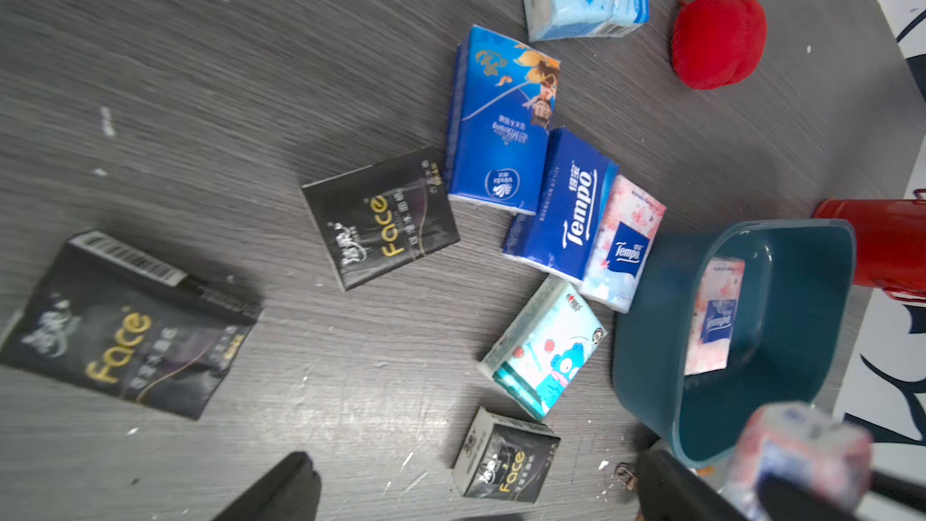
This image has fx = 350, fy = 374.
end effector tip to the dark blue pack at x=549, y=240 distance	5 inches
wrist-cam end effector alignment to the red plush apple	right 7 inches, up 5 inches
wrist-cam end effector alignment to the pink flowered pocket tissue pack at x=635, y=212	right 4 inches, up 1 inch
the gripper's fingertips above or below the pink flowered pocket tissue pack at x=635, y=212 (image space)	below
